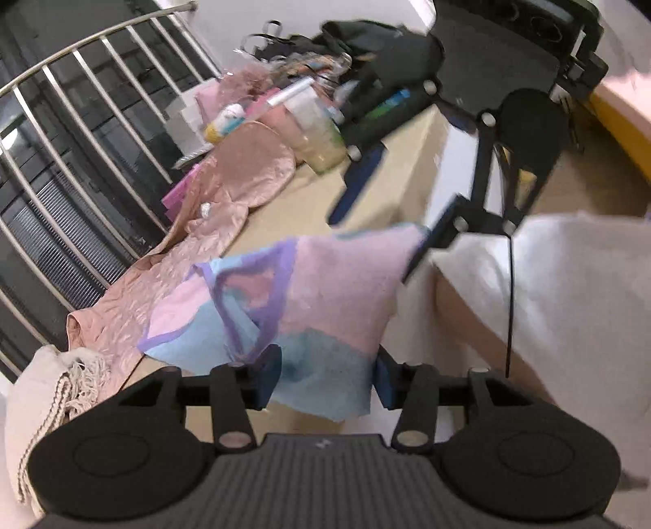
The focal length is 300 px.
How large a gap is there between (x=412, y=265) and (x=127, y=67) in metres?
1.220

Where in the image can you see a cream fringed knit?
(53, 387)

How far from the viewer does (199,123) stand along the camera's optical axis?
30.98 inches

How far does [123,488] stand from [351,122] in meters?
0.200

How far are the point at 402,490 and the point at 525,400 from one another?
48mm

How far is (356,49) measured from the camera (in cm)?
70.9

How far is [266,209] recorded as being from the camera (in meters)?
0.493

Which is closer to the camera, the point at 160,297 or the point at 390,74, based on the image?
the point at 390,74

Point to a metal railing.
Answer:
(82, 124)

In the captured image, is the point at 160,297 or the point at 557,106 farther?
the point at 160,297

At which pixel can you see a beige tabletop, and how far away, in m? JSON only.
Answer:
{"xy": [309, 195], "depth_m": 0.412}

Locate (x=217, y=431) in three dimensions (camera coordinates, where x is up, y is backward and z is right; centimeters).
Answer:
(-3.6, -6.1, -2.5)

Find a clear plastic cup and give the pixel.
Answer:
(317, 134)

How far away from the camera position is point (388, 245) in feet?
0.556

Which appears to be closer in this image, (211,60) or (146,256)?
(146,256)

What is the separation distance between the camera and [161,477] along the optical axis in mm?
43

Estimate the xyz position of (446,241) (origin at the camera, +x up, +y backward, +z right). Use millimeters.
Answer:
(19, -155, 66)

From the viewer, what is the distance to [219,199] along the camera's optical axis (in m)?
0.714

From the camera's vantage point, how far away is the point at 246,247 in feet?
1.336

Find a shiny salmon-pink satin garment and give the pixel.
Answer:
[195, 236]

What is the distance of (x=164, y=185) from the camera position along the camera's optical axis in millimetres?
898

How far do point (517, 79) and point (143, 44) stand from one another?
131.5 centimetres

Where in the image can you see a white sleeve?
[570,293]
